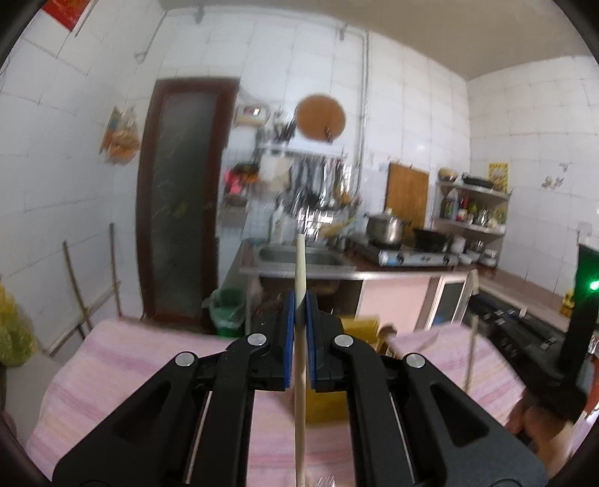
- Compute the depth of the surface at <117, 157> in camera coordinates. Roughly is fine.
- Close to 1.2 meters.
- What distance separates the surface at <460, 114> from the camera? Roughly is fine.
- About 1.7 meters.
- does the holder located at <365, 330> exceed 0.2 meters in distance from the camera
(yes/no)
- yes
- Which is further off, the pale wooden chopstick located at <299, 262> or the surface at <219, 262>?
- That would be the surface at <219, 262>.
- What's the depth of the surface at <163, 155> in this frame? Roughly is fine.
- I'd estimate 1.3 meters.
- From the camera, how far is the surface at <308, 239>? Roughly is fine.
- Roughly 1.5 meters from the viewpoint.
